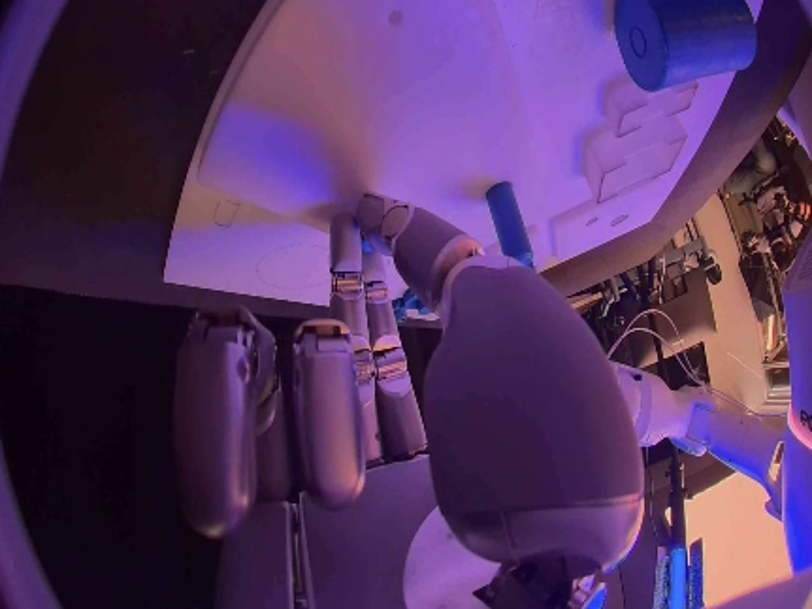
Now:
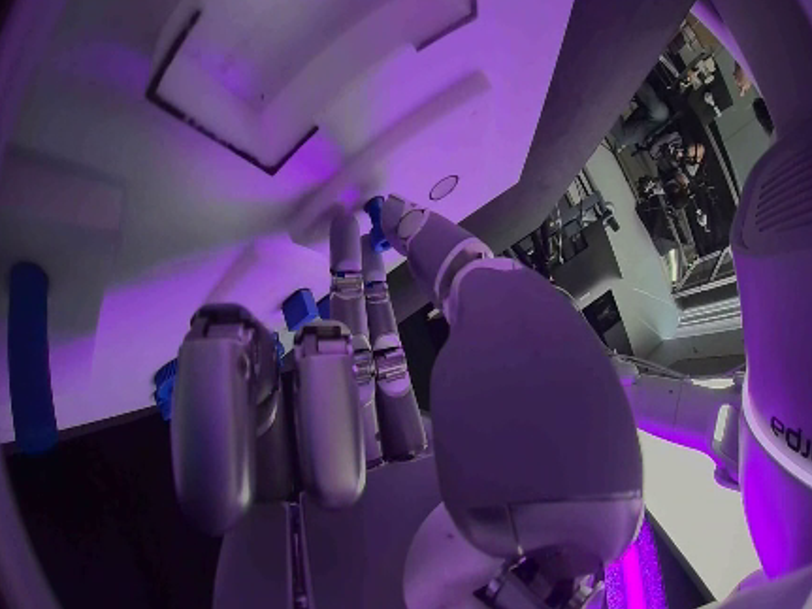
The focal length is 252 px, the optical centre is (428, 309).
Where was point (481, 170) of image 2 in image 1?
[635, 213]
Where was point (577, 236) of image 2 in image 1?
[678, 279]
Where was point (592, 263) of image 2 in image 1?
[689, 310]
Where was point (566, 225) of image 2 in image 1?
[669, 265]
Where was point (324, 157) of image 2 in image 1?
[590, 194]
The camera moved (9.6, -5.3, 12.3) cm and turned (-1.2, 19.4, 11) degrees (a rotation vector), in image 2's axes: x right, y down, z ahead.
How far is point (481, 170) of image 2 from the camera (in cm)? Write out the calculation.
Match in image 1: (635, 213)
Lens distortion: too large to triangulate
Depth by eye ≈ 17.1 cm
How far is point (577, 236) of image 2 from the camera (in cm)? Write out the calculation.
Match in image 1: (678, 279)
Lens distortion: too large to triangulate
Depth by eye ≈ 139.4 cm
